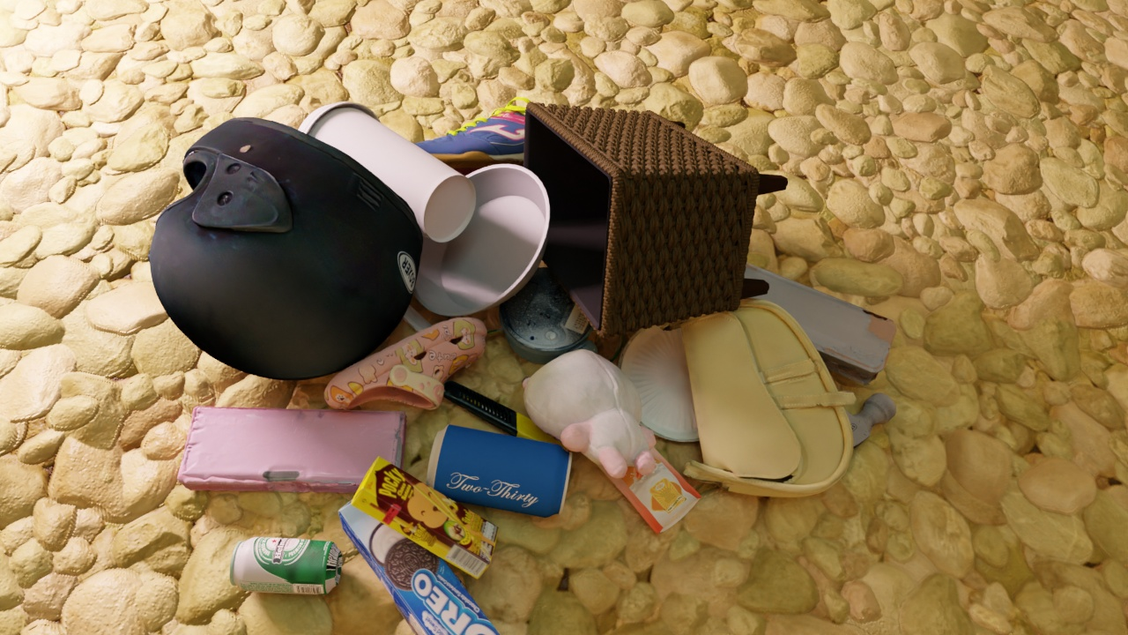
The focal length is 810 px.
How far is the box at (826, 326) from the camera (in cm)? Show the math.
Edges: (745, 277), (895, 335)
Physical size ≈ 19.5 cm
Apparent size = √((895 - 745)² + (335 - 277)²) = 161 px
Depth = focal length · physical size / apparent size = 810 · 19.5 / 161 = 98.1 cm
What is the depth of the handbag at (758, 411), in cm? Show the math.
Edges: (765, 300), (765, 497)
Physical size ≈ 21.9 cm
Apparent size = 497 - 300 = 197 px
Depth = focal length · physical size / apparent size = 810 · 21.9 / 197 = 90.0 cm
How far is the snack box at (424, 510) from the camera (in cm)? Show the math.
Edges: (362, 479), (492, 556)
Physical size ≈ 15.2 cm
Apparent size = √((492 - 362)² + (556 - 479)²) = 151 px
Depth = focal length · physical size / apparent size = 810 · 15.2 / 151 = 81.5 cm
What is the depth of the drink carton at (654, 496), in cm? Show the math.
Edges: (628, 467), (676, 523)
Physical size ≈ 8.3 cm
Apparent size = √((676 - 628)² + (523 - 467)²) = 74 px
Depth = focal length · physical size / apparent size = 810 · 8.3 / 74 = 90.9 cm
